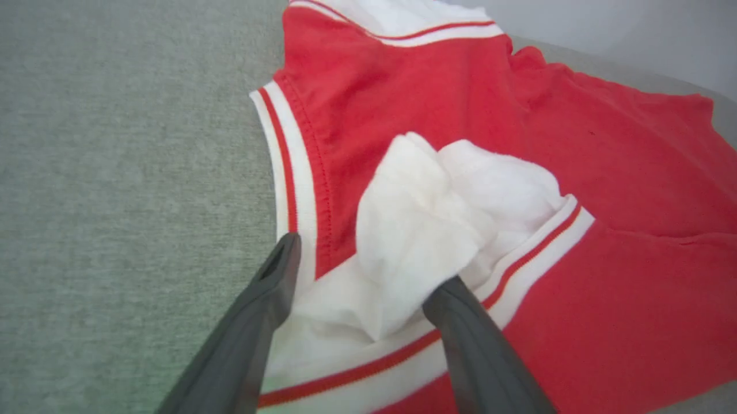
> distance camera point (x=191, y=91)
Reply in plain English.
About 0.147 meters.
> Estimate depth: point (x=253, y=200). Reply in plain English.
The camera is 0.125 meters from point (x=253, y=200).
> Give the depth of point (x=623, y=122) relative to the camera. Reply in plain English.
Its depth is about 0.215 meters.
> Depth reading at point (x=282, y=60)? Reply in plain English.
About 0.174 meters.
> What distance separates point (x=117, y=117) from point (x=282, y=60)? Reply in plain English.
Somewhere around 0.091 meters.
